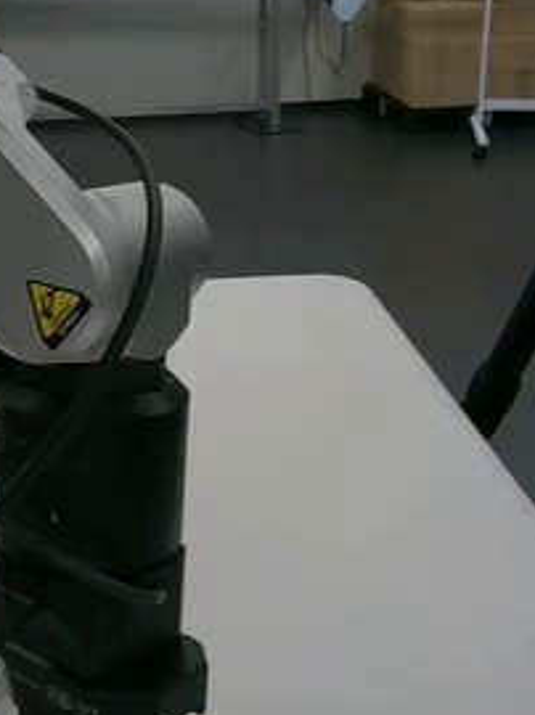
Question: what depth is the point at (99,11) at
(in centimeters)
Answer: The point at (99,11) sits about 501.9 cm away.

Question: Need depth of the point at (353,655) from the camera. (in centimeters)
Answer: About 60.6 cm.

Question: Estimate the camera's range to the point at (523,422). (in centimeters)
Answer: I'd estimate 271.1 cm.

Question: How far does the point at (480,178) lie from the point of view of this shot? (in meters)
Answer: The camera is 4.606 m from the point at (480,178).

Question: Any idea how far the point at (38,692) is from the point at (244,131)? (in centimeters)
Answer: That's roughly 509.2 cm.

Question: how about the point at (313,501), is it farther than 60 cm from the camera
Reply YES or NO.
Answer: YES

